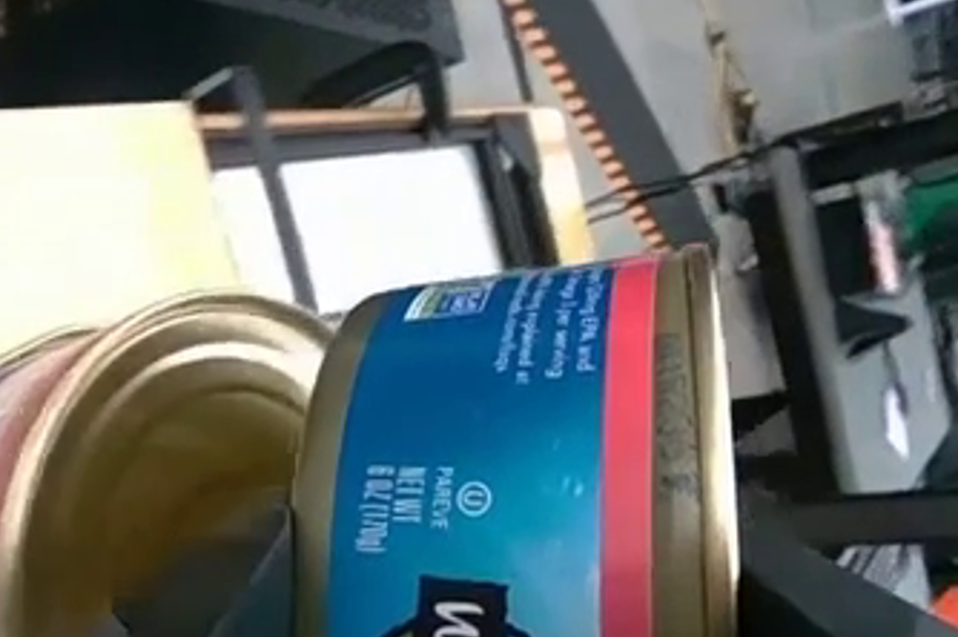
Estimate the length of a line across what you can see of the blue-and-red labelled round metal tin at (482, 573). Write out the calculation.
Real size ≈ 4.1 cm
Edges: (300, 576), (736, 569)
Size in the image = √((736 - 300)² + (576 - 569)²) = 436 px
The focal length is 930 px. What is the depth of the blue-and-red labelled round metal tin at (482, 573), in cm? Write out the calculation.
Distance = focal length × real size / size in the image = 930 × 4.1 / 436 = 8.7 cm
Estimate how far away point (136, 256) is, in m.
0.332
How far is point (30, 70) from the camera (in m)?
1.011
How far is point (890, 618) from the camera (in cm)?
7.2
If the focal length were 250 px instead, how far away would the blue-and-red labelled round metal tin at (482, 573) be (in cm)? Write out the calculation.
Distance = focal length × real size / size in the image = 250 × 4.1 / 436 = 2.4 cm
